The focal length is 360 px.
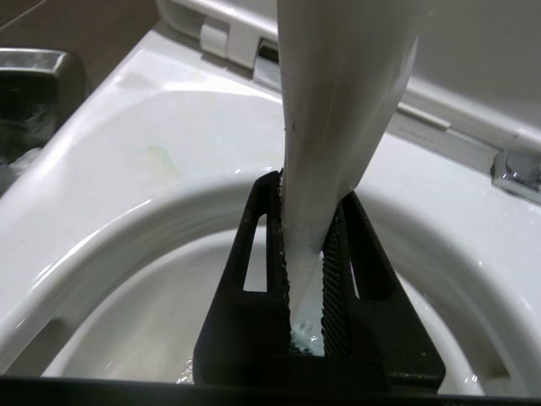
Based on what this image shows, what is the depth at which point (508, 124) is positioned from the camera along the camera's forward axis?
8.30 inches

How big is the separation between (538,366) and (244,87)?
0.244 m

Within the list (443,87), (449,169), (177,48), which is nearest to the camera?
(443,87)

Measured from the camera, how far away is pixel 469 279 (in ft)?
0.727

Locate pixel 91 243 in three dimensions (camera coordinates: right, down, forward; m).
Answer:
(-0.101, 0.023, 0.201)

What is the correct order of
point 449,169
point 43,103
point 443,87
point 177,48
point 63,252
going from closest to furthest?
point 63,252 < point 443,87 < point 449,169 < point 177,48 < point 43,103

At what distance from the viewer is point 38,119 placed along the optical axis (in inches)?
19.14

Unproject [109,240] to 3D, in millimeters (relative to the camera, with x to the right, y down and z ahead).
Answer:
(-94, 22, 210)

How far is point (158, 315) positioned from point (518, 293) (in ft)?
0.783

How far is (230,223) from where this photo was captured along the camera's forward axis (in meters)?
0.266

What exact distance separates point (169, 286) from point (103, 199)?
0.303ft

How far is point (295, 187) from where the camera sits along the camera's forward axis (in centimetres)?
10.3

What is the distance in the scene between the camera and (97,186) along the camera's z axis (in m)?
0.211

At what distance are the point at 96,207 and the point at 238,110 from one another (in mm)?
109

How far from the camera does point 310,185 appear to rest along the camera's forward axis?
99 millimetres

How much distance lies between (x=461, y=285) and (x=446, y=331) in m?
0.048

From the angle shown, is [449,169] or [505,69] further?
[449,169]

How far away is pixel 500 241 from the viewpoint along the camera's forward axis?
222 mm

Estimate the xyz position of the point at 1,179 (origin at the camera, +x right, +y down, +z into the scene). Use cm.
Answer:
(-31.2, -2.7, 41.2)

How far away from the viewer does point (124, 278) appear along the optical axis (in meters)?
0.244

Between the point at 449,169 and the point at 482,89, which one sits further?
the point at 449,169

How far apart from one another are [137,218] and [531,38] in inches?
9.02

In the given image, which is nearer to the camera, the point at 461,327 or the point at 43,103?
the point at 461,327
